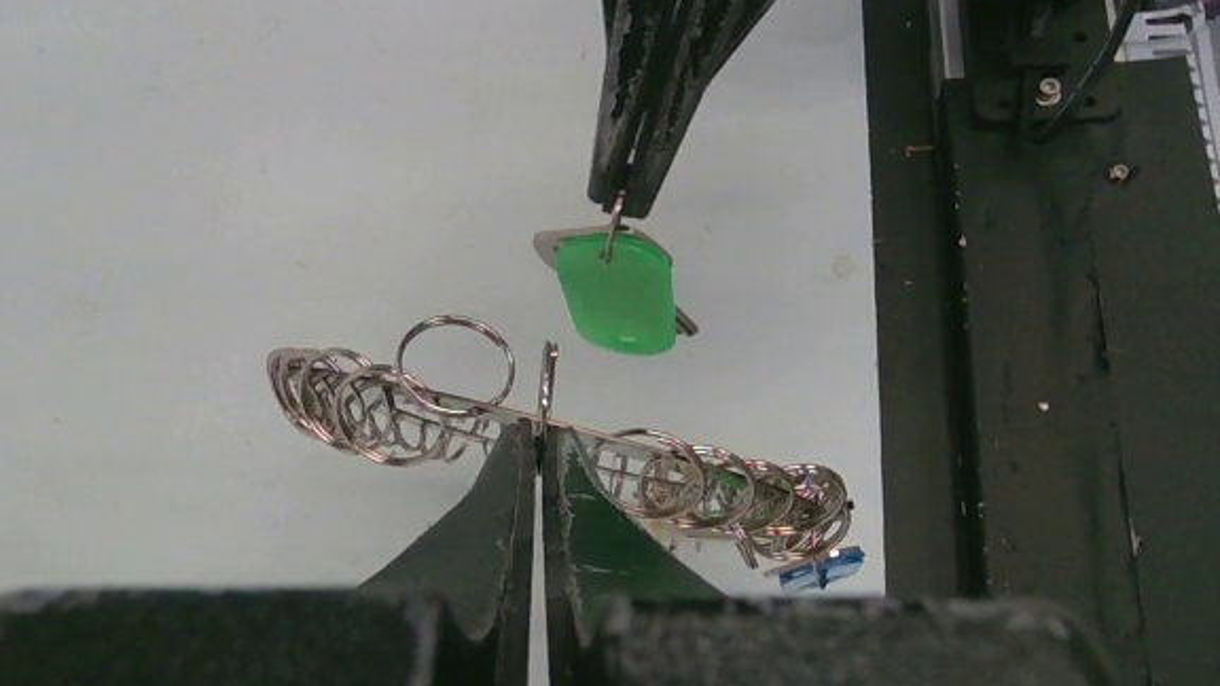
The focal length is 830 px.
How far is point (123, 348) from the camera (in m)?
0.504
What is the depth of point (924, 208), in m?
0.436
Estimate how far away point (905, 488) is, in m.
0.388
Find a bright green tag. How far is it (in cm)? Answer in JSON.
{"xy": [619, 299], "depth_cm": 16.3}
